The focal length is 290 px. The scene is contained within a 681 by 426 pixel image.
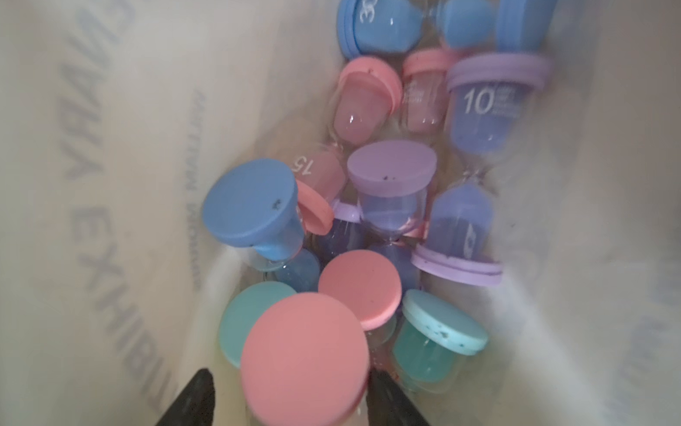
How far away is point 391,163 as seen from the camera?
139mm

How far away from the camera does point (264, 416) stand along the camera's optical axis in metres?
0.08

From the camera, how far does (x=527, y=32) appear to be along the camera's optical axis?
125mm

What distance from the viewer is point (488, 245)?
15.4 centimetres

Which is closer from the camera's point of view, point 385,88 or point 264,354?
point 264,354

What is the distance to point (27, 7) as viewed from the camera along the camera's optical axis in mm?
43

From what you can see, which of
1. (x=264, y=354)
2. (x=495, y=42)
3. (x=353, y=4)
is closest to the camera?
(x=264, y=354)

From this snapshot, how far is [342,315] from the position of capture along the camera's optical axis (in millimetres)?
91

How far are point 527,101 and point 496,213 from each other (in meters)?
0.05

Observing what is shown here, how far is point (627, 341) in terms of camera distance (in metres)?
0.11

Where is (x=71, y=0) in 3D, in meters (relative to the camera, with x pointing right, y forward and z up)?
(-0.051, 0.049, 0.037)

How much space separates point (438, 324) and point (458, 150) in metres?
0.08

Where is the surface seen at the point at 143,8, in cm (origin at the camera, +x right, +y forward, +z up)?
(-4.6, 6.2, 4.4)

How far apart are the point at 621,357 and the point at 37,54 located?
177 mm

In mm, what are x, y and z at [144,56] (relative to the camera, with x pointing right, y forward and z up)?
(-48, 65, 35)

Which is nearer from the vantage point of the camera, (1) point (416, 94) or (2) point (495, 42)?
(2) point (495, 42)

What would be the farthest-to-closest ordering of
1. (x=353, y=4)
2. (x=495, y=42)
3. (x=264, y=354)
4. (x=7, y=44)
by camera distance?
(x=353, y=4) > (x=495, y=42) > (x=264, y=354) > (x=7, y=44)

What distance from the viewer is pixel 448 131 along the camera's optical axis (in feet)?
0.49

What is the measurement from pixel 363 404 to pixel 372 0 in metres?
0.17

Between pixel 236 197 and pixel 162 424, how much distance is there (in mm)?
70

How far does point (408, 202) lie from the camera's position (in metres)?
0.14

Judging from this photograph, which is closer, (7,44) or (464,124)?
(7,44)

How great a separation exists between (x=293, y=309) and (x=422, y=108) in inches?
4.76
